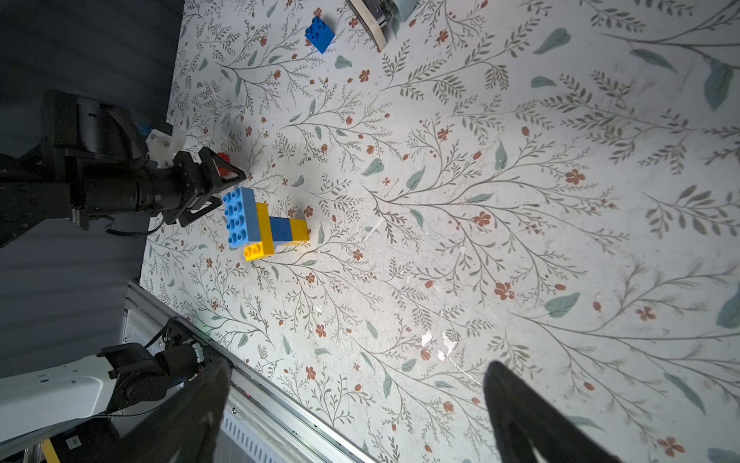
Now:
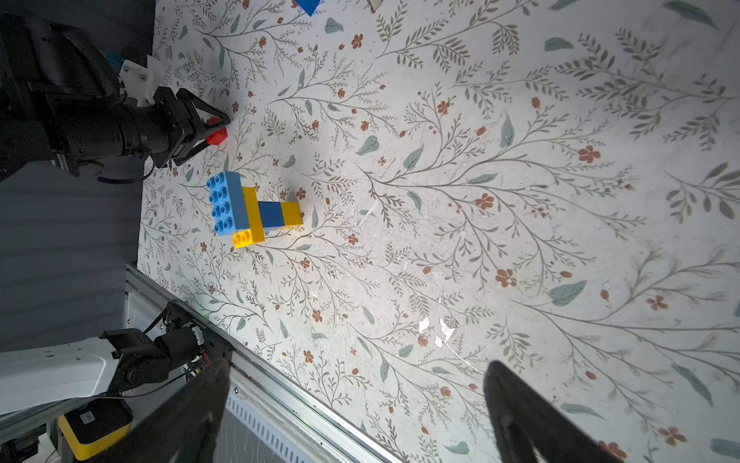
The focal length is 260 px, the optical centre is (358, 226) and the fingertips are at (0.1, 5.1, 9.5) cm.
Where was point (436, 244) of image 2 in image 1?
[437, 259]
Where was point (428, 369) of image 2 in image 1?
[431, 383]
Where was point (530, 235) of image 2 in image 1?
[525, 250]
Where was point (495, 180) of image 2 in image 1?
[491, 199]
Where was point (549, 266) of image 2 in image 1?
[543, 279]
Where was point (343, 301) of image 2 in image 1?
[347, 315]
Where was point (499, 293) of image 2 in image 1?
[498, 306]
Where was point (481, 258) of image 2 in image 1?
[481, 272]
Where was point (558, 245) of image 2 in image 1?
[551, 259]
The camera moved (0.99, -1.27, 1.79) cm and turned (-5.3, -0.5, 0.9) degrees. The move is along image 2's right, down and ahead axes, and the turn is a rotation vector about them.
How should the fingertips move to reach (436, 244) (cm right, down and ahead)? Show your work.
Same point in image 1: (437, 259)
Lens distortion: small, but non-square pixels can throw off triangulation
Depth by eye: about 29.7 cm
Right of the camera: about 8.9 cm
Down from the camera: about 1.9 cm
From the fingertips = (right, down, depth) - fingertips = (8.9, 1.9, 29.7) - (0.1, 5.1, 9.5) = (8.8, -3.2, 20.2) cm
Is that point where the fingertips would close? no
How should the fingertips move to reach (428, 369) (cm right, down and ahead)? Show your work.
Same point in image 1: (431, 383)
Lens distortion: small
Corrected for the turn = (431, 383) rotated by (5.3, 0.5, -0.9) degrees = (432, 351)
Parallax in y = 351 - 369 = -18 px
Pixels from centre = 351 - 226 = 125 px
Depth = (focal length * move down - pixels from centre * move ahead) / parallax = (260 * (-1.27) - 125 * 1.79) / (-18) = (-330.2 - 223.75) / (-18) = -553.95 / (-18) = 30.8 cm
Right of the camera: about 8.3 cm
Down from the camera: about 15.8 cm
From the fingertips = (right, down, depth) - fingertips = (8.3, 15.8, 30.8) - (0.1, 5.1, 9.5) = (8.2, 10.7, 21.3) cm
Is that point where the fingertips would close? no
